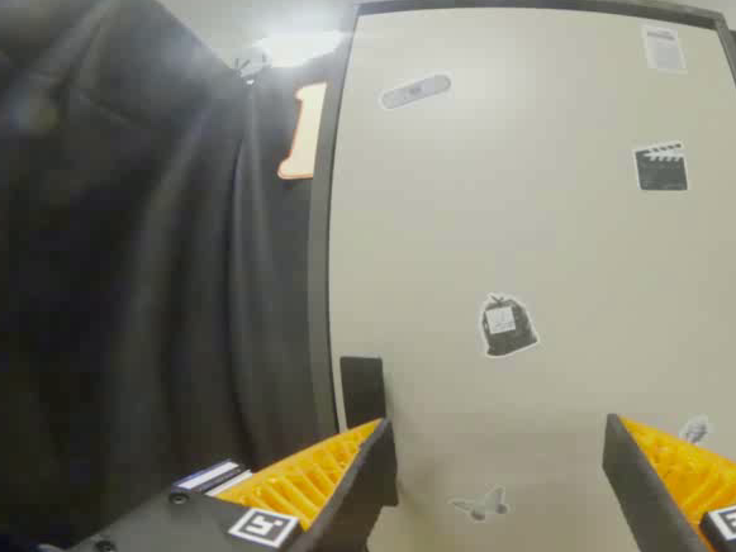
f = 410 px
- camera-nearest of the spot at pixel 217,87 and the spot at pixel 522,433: The spot at pixel 522,433
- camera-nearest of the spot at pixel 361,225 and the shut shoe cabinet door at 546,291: The shut shoe cabinet door at 546,291
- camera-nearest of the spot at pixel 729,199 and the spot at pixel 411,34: The spot at pixel 729,199
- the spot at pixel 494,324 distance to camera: 10.9 in
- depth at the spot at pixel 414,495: 11.6 in
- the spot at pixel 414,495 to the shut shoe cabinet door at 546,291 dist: 8.5 in
